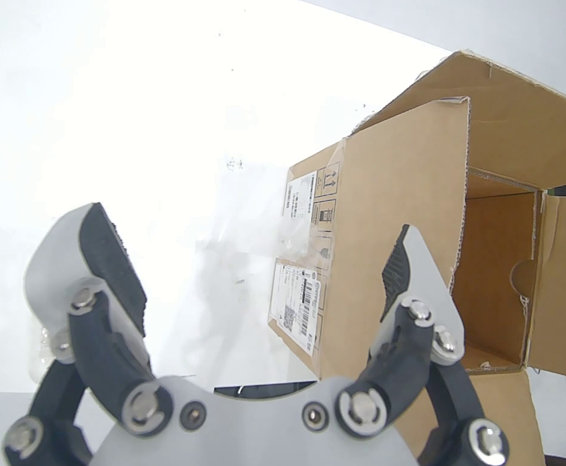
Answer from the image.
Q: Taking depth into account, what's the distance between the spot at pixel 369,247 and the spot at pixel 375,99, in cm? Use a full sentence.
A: The direct distance between the spot at pixel 369,247 and the spot at pixel 375,99 works out to 35.3 cm.
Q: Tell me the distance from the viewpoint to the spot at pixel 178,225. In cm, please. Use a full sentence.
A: From the viewpoint of this photo, the spot at pixel 178,225 is 37.9 cm away.
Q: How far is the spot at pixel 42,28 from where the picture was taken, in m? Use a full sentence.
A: The spot at pixel 42,28 has a depth from the camera of 0.307 m.
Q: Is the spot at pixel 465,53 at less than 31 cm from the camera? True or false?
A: true
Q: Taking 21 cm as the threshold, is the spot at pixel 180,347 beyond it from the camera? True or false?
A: true
